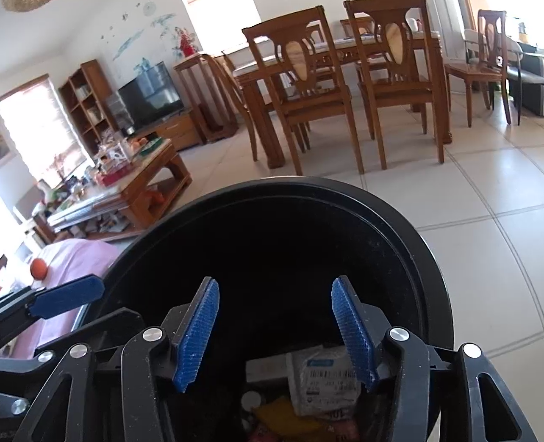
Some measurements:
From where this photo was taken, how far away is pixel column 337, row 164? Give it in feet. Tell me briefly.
About 5.6 ft.
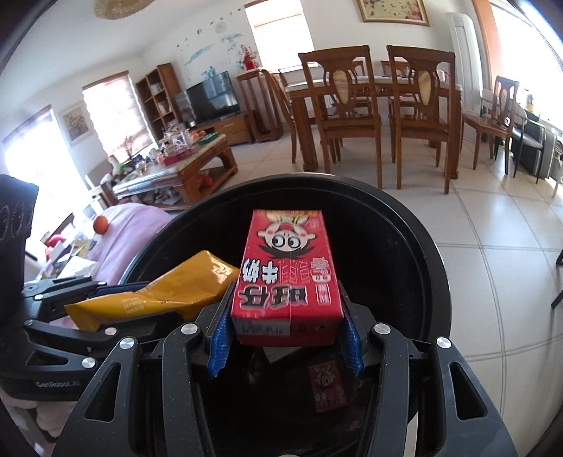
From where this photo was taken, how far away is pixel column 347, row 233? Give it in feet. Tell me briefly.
About 0.7 ft.
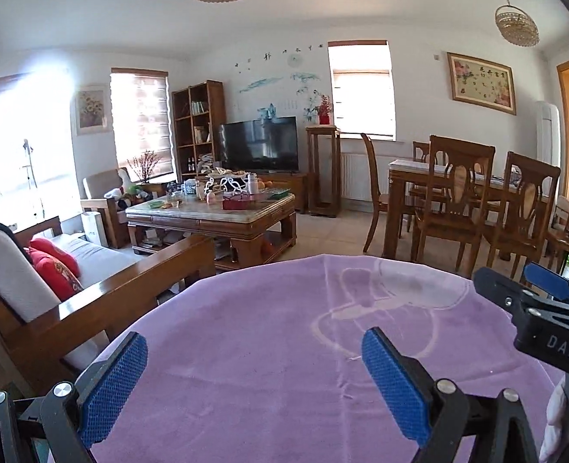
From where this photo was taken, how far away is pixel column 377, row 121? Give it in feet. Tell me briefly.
About 10.3 ft.
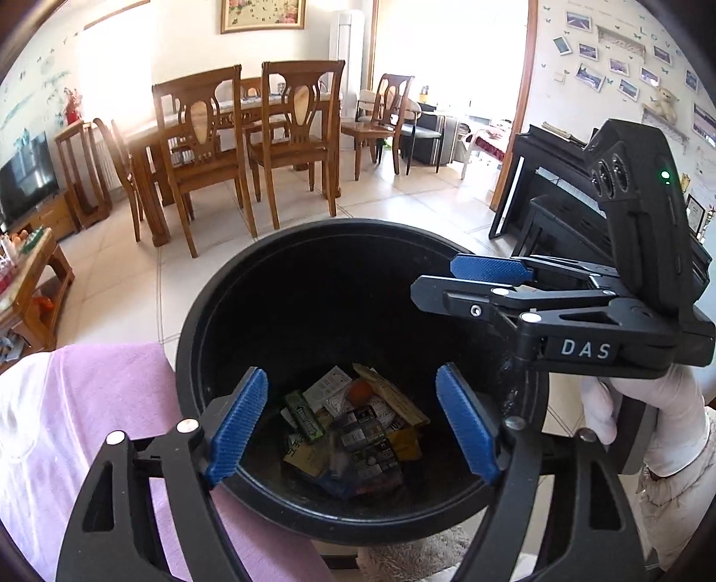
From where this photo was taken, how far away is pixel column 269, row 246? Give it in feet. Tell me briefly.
About 0.8 ft.
